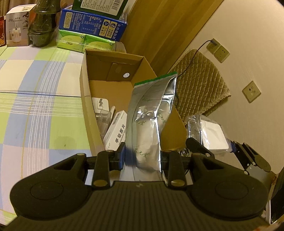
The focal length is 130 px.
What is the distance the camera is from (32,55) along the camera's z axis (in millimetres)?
376

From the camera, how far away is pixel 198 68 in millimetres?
730

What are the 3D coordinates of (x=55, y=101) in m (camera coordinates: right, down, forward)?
(-0.253, -0.036, 0.341)

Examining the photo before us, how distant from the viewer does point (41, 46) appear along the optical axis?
41.0cm

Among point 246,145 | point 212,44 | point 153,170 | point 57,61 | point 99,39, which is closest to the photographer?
point 153,170

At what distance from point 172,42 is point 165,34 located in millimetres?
88

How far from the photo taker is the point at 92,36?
17.87 inches

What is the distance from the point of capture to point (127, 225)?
0.115ft

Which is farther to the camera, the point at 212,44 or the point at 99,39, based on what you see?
the point at 212,44

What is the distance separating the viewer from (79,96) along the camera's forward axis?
391 mm

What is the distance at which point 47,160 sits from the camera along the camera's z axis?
246 millimetres

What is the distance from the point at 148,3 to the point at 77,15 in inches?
15.35

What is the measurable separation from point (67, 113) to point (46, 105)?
73 mm

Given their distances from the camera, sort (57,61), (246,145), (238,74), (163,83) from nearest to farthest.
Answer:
(163,83), (246,145), (57,61), (238,74)

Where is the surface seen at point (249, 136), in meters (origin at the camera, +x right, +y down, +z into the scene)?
(0.566, 0.122, 0.492)

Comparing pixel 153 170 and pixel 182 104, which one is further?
pixel 182 104

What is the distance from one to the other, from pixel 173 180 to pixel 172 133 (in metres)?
0.30

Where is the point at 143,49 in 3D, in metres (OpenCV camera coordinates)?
(0.027, -0.418, 0.801)

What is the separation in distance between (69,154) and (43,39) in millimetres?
490

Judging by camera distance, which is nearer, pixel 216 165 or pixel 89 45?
pixel 216 165

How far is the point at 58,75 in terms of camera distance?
39.3cm

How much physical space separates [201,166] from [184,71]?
0.84 metres

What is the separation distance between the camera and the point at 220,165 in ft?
0.24
